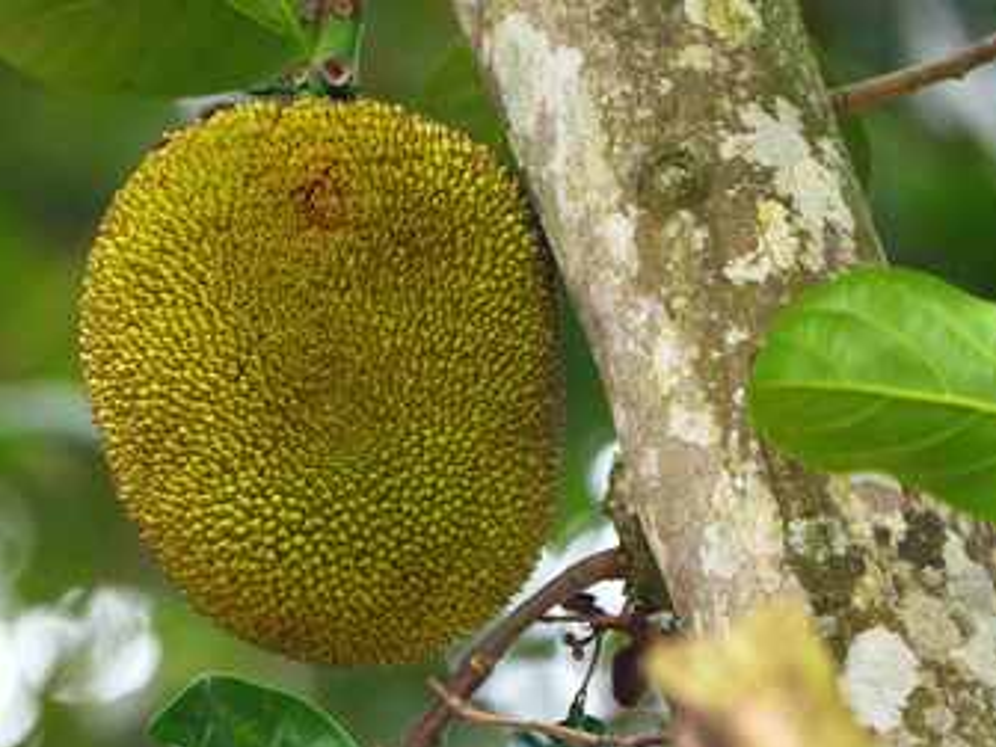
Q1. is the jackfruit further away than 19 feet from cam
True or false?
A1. false

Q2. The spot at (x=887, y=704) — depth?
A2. about 6.2 feet

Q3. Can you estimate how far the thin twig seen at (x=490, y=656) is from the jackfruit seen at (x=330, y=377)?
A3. about 0.6 feet

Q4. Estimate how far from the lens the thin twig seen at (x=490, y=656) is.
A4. about 7.6 feet

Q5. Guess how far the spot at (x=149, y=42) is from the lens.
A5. about 8.4 feet

